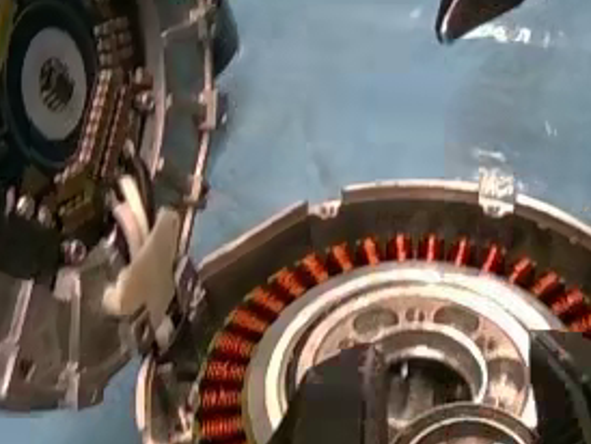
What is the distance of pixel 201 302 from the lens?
0.159 meters

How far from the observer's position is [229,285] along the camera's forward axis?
16.4 cm

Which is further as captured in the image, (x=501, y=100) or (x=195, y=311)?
(x=501, y=100)

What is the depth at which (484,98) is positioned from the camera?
254 mm

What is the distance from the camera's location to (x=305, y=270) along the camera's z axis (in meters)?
0.167

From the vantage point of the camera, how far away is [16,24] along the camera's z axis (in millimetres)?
119

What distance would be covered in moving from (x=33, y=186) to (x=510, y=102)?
0.166 meters

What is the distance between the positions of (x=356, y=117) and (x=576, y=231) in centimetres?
10.3

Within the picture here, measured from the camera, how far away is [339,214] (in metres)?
0.173

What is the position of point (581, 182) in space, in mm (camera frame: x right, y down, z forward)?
(77, -11, 224)

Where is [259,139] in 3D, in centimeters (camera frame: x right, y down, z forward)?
(-0.9, -2.3, 24.4)

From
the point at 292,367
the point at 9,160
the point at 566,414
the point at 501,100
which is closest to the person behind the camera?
the point at 566,414

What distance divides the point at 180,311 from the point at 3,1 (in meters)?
0.061

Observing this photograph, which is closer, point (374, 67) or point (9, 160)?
point (9, 160)

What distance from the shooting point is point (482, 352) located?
144mm

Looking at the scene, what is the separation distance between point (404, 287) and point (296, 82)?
0.119 meters

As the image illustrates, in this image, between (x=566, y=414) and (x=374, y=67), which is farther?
(x=374, y=67)

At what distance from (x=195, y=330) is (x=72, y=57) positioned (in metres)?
0.053

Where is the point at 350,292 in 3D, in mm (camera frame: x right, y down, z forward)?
(11, 13, 159)

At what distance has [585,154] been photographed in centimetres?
23.2

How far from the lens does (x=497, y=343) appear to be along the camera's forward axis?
14.5cm

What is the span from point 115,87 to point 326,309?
5.3cm

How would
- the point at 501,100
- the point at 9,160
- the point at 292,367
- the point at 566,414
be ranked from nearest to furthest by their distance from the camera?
the point at 566,414
the point at 9,160
the point at 292,367
the point at 501,100
